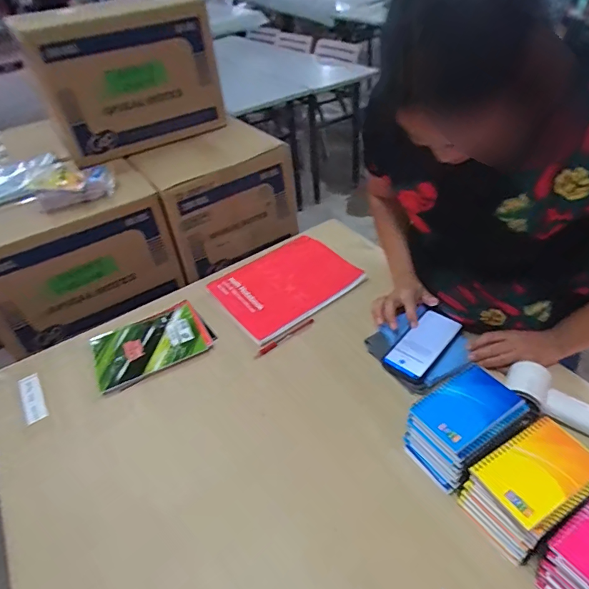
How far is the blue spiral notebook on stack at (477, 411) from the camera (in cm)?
60.8
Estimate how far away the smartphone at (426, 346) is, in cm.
77.0
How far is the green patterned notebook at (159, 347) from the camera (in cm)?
85.5
